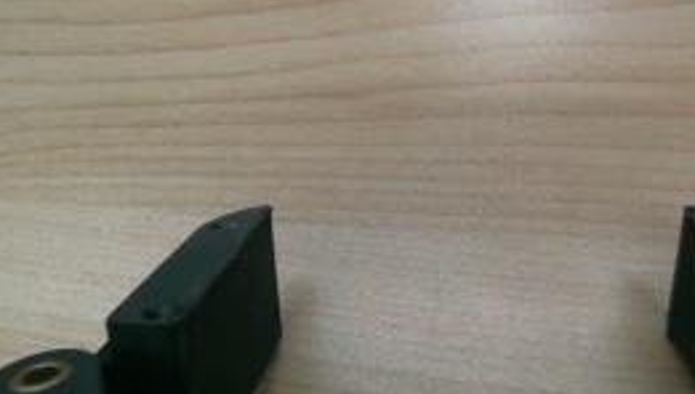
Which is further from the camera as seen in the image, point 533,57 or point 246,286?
point 533,57

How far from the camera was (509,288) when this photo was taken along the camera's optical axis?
4.13 inches

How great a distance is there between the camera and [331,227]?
4.58 inches

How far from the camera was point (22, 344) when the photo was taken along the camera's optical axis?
0.11m

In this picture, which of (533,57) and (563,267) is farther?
(533,57)

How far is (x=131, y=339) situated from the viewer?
6.4cm

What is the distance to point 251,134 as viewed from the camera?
0.427 ft

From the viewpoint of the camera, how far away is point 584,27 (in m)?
0.14

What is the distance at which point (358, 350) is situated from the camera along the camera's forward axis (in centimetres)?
10.3

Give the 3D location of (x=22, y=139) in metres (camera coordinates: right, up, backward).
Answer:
(-0.070, 0.012, -0.136)

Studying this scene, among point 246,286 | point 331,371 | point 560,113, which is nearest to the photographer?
point 246,286

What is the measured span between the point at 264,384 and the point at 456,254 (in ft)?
0.14

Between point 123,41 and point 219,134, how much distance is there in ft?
0.13

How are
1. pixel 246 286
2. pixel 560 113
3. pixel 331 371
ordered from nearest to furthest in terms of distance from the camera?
pixel 246 286
pixel 331 371
pixel 560 113

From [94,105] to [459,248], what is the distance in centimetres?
8.9

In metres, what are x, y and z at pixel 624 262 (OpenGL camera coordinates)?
(0.053, -0.012, -0.105)

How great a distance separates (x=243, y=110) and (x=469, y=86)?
2.01 inches

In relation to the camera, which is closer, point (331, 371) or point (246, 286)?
point (246, 286)

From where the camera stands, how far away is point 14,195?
0.13 metres

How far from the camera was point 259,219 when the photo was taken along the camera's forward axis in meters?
0.09

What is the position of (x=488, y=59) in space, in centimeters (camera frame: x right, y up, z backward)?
(3.3, 3.2, -13.4)

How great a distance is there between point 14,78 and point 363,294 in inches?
3.92

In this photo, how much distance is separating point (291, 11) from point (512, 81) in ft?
0.19
